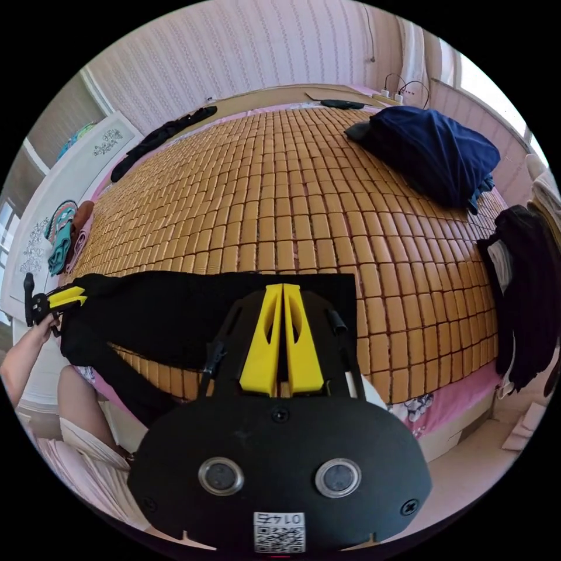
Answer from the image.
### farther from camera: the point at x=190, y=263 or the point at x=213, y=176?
the point at x=213, y=176

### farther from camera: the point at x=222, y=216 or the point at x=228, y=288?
the point at x=222, y=216

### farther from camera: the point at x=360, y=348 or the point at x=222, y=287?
the point at x=222, y=287

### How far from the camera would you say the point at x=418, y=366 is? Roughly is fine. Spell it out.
thirteen centimetres

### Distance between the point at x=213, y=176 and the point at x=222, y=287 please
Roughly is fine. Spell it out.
twenty-seven centimetres

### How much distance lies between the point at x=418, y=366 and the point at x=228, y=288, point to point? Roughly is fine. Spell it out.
twenty-four centimetres

